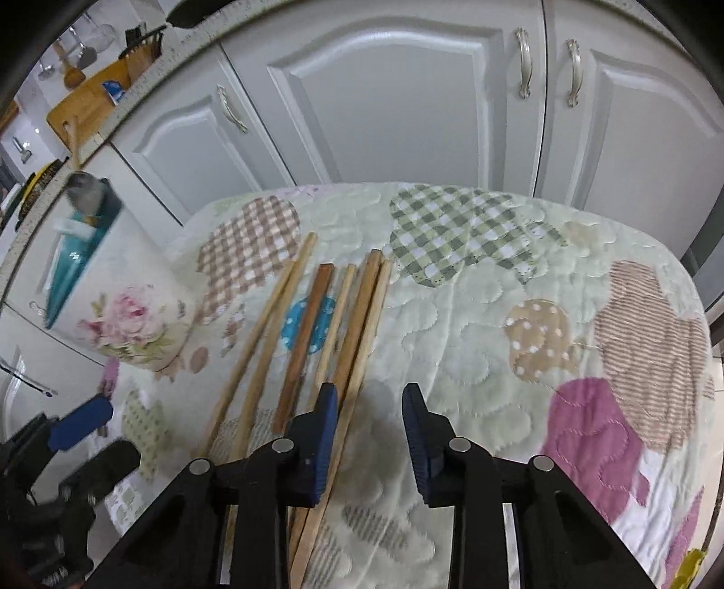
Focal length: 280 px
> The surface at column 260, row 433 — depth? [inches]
5.8 inches
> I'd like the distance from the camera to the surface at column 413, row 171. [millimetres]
416 millimetres
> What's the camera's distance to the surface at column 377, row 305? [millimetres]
168 millimetres
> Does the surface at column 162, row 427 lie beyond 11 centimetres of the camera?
yes
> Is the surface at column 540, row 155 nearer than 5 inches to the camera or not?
no
